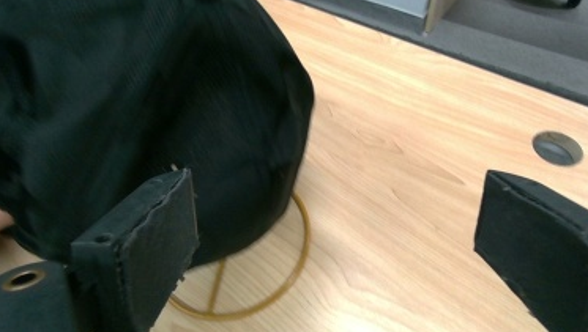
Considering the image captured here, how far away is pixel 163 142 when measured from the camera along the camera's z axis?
143 mm

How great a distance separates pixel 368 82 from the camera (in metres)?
0.47

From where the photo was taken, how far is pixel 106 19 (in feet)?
0.42

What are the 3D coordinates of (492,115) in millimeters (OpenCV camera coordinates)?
(246, -62, 414)

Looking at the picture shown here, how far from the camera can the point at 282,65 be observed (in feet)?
0.56

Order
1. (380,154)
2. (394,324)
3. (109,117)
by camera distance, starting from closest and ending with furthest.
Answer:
(109,117), (394,324), (380,154)

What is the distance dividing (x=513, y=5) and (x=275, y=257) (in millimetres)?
1809

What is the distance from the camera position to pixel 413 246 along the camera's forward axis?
12.79 inches

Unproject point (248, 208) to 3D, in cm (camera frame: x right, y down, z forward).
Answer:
(-2.2, 2.1, 17.1)

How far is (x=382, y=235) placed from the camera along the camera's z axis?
0.34 m

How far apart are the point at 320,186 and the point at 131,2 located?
10.82 inches

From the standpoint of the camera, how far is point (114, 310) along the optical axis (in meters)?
0.06

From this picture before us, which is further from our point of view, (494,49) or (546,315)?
(494,49)

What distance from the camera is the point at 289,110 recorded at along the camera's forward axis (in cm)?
17.2

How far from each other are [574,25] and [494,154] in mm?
1545

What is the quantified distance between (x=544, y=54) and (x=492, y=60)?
0.686ft

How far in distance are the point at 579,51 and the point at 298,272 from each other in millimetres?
1620

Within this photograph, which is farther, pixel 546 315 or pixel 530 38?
pixel 530 38

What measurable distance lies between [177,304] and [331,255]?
148mm

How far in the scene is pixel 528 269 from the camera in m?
0.07

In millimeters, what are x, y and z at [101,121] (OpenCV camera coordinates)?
(-71, -16, 128)

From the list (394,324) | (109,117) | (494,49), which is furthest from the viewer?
(494,49)

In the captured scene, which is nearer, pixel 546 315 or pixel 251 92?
pixel 546 315
